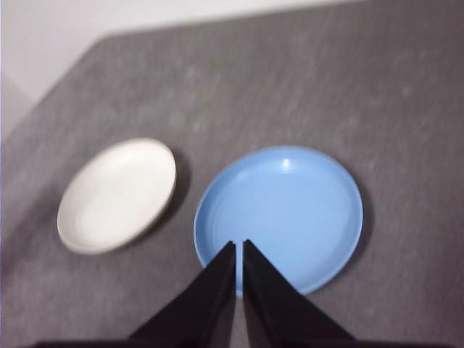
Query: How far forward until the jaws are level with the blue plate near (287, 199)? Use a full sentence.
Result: The along-axis distance from the fingertips to the blue plate near (287, 199) works out to 0.264 metres.
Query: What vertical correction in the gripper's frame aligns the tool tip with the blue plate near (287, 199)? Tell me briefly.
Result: You'd move 0.106 metres down.
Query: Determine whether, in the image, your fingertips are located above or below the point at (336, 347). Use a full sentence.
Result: In the image, the fingertips are above the point at (336, 347).
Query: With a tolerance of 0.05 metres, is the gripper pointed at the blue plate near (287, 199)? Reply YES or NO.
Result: NO
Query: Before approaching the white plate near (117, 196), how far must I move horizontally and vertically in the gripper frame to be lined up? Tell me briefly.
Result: It's 0.188 metres left and 0.146 metres down.
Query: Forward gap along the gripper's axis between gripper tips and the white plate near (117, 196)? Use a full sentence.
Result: The approach-axis offset between the TCP and the white plate near (117, 196) is 0.359 metres.
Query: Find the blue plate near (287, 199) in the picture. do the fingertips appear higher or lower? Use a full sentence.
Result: The fingertips are lower in the picture.
